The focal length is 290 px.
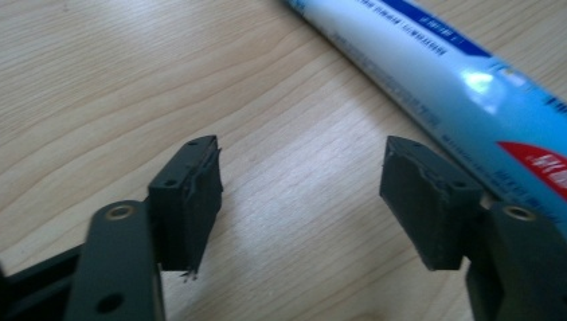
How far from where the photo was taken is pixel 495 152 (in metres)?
0.11

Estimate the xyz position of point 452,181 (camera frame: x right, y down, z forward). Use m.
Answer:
(0.042, 0.005, 0.072)

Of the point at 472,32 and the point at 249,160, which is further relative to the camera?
the point at 472,32

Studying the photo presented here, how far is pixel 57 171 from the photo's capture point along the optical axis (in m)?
0.12

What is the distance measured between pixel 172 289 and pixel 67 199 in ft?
0.19

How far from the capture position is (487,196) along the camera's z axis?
0.11m

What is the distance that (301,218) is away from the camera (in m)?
0.12

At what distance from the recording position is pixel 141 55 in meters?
0.15

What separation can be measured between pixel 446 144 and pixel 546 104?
3.4 cm

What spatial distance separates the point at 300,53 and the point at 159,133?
0.270ft

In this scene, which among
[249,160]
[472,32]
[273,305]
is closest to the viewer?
[273,305]

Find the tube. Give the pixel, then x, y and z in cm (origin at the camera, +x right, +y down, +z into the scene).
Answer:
(462, 86), at (6.9, -2.8, 11.1)

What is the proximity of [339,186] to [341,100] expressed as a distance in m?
0.04

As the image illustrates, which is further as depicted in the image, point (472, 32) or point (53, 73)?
point (472, 32)

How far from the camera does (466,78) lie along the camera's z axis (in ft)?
0.36

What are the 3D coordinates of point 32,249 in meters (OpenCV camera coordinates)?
(-0.094, 0.033, 0.108)

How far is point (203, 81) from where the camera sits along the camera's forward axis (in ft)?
0.47

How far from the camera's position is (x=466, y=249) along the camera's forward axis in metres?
0.07
